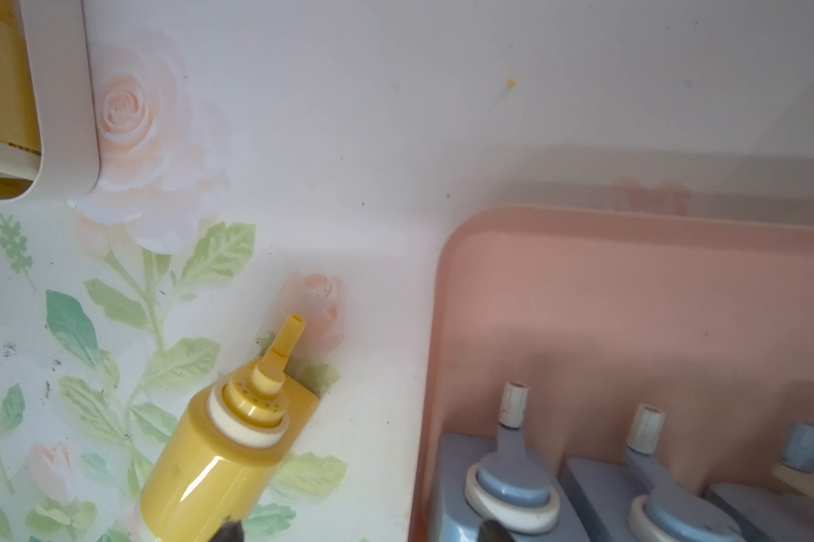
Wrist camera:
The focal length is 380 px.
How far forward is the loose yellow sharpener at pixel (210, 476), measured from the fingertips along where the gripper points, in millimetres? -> 44 millimetres more.
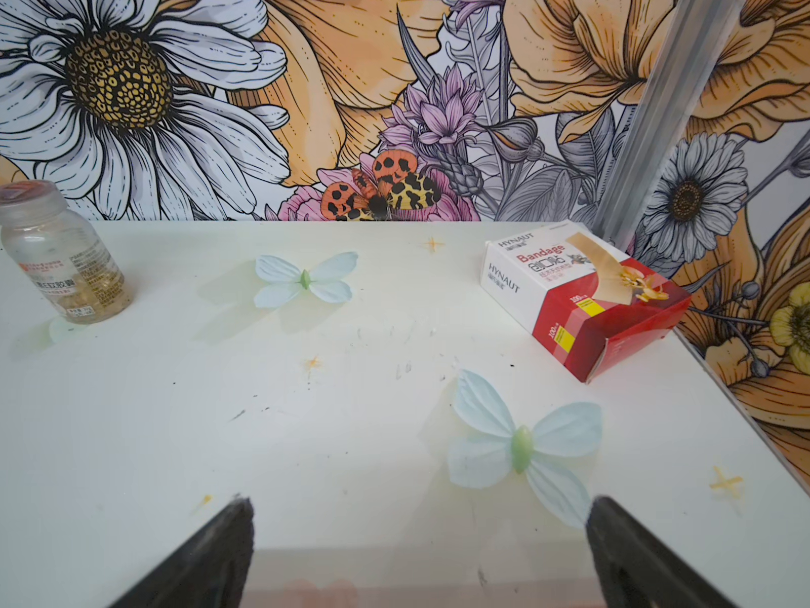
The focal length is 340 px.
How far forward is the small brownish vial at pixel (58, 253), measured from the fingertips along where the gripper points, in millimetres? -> 178 millimetres more.
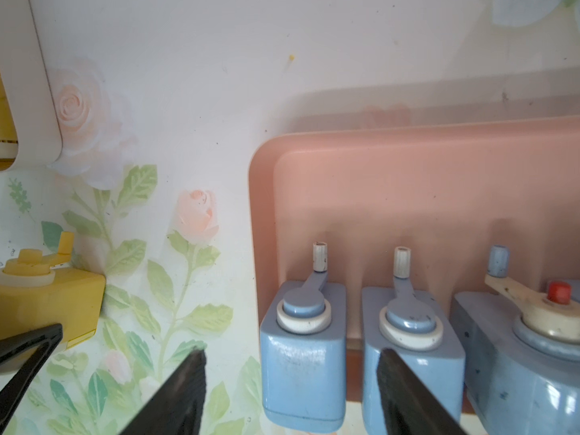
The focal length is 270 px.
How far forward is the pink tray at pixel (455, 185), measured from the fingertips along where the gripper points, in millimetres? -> 123 millimetres more.
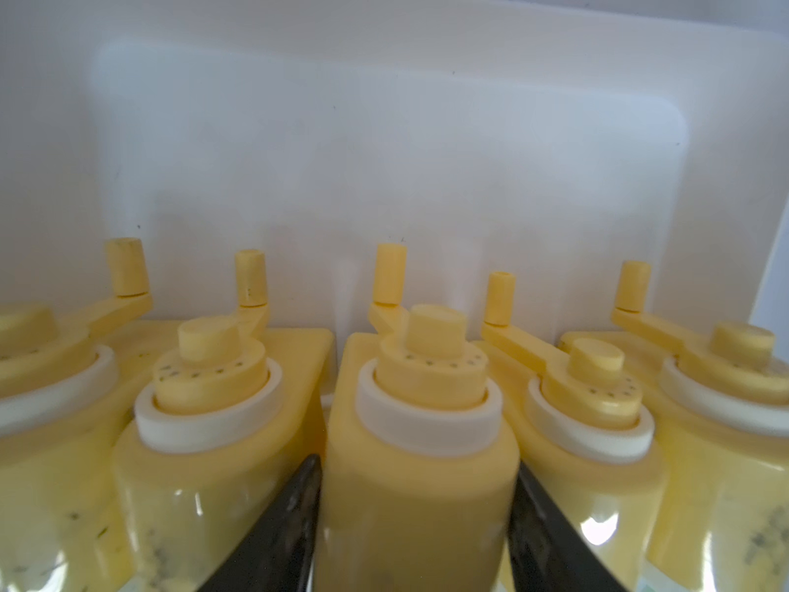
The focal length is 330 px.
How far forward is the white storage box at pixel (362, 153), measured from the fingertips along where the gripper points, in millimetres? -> 88 millimetres more.
